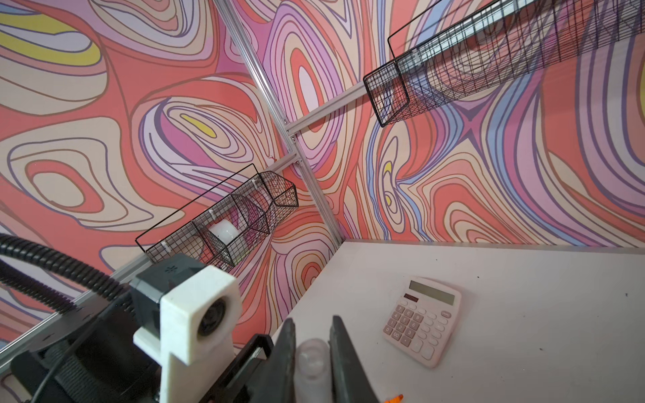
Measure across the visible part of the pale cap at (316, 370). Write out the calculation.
Actual size ≈ 1.1 cm
Opposite edges: (294, 371), (330, 370)
Size in the image = √((330 − 294)² + (371 − 370)²) = 36 px
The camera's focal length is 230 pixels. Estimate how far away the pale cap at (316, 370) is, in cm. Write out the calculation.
Distance = focal length × actual size / size in the image = 230 × 1.1 / 36 = 7.0 cm
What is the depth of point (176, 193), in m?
0.593
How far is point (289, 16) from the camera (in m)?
0.632
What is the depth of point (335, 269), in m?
0.772
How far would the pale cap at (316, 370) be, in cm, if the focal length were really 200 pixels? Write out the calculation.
Distance = focal length × actual size / size in the image = 200 × 1.1 / 36 = 6.1 cm
